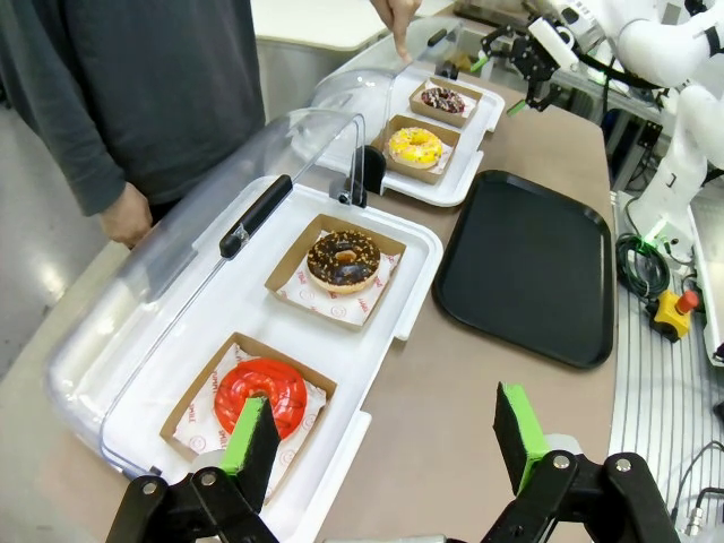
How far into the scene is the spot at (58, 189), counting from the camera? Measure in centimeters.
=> around 173.4 cm
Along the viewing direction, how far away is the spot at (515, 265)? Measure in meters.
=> around 0.573 m
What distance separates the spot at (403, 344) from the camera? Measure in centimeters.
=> around 48.2 cm
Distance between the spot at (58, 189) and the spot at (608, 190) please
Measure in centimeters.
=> around 237.1 cm
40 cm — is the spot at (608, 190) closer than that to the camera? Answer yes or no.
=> no
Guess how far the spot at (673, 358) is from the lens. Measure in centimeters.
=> around 65.6 cm
